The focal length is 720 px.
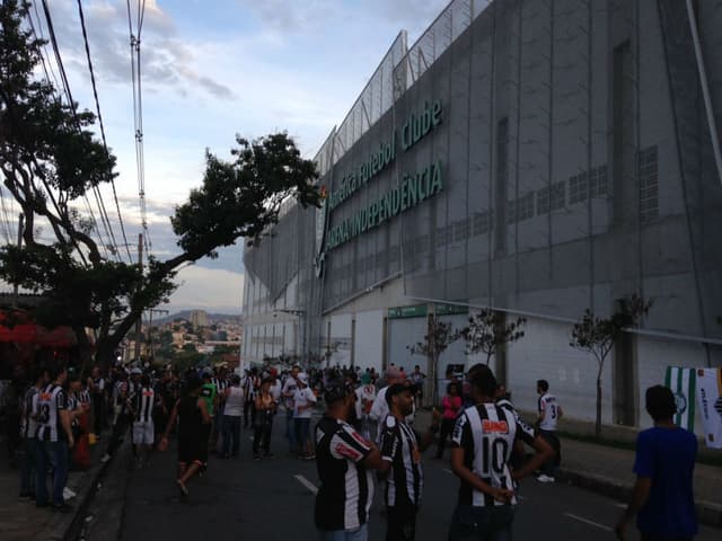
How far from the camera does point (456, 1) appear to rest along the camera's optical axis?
1309 inches

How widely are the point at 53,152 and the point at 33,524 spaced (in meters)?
15.2

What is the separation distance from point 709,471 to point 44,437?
11.1 meters

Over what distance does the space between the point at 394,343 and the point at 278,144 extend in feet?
56.9

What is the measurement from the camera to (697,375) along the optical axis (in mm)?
13562

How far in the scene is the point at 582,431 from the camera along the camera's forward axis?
20.3 m

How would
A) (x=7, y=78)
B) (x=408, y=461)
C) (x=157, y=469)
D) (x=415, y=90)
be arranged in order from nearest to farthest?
(x=408, y=461), (x=157, y=469), (x=7, y=78), (x=415, y=90)

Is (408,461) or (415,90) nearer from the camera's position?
(408,461)

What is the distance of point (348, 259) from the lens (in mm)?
48219

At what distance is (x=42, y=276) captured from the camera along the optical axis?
1922 centimetres

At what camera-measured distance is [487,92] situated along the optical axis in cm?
2933

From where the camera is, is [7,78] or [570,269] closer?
[7,78]

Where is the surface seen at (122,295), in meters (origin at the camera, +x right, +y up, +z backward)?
(-6.63, -0.71, -20.02)

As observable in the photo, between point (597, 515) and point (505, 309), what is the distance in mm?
16937

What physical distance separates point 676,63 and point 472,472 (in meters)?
17.4

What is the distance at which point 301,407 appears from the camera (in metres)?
14.7

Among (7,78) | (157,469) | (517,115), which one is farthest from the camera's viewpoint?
(517,115)

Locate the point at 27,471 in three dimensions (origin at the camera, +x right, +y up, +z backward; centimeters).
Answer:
(-441, -266, -952)

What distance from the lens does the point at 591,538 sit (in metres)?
8.30

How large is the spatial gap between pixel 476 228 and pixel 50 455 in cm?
2277

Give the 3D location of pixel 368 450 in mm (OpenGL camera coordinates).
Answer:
(47, -1158, -4637)

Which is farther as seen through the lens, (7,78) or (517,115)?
(517,115)

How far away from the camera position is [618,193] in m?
21.0
